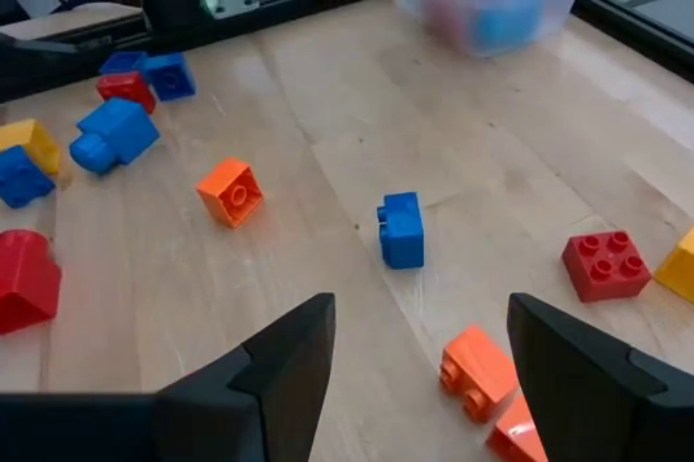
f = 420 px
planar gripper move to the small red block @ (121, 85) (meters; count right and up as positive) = -0.225, 0.051
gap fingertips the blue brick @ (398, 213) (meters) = 0.131
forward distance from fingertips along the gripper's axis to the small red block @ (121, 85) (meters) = 0.269
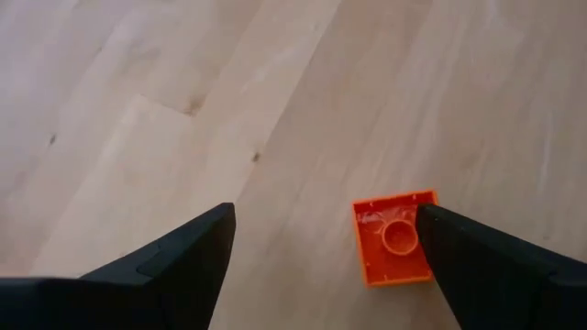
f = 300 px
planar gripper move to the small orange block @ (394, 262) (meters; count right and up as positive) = 0.027, -0.015
